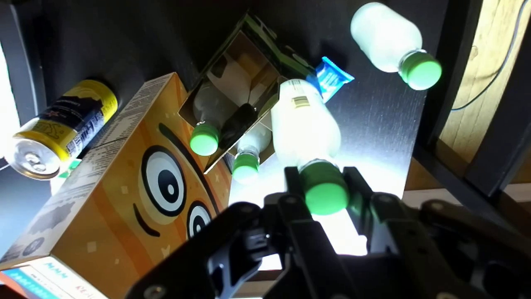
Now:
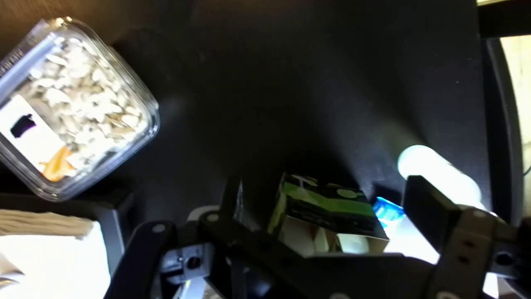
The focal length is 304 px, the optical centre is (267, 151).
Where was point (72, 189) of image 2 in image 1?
out of view
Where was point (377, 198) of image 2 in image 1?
[322, 59]
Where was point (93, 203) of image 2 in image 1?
out of view
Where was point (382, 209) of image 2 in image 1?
[323, 71]
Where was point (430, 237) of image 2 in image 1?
on the gripper
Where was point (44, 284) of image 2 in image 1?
out of view
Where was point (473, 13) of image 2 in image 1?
out of view
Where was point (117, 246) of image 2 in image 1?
[20, 56]
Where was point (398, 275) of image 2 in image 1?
on the gripper
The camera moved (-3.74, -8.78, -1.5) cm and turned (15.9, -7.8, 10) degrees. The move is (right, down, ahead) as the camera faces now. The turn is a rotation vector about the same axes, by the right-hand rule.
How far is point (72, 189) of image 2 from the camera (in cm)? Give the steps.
Match in image 1: out of view, so can't triangulate
Estimated depth ~ 37.2 cm
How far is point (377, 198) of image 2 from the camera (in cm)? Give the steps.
Match in image 1: (322, 59)
Lens distortion: small
Corrected for the turn = (322, 59) rotated by (-15.9, 7.8, -10) degrees = (353, 133)
Parallax in y = 133 - 198 = -65 px
Pixels from centre = 133 - 151 = -18 px
Depth = (focal length * move down - pixels from centre * move ahead) / parallax = (304 * (-8.78) - (-18) * (-1.5)) / (-65) = (-2669.12 - 27) / (-65) = -2696.12 / (-65) = 41.5 cm
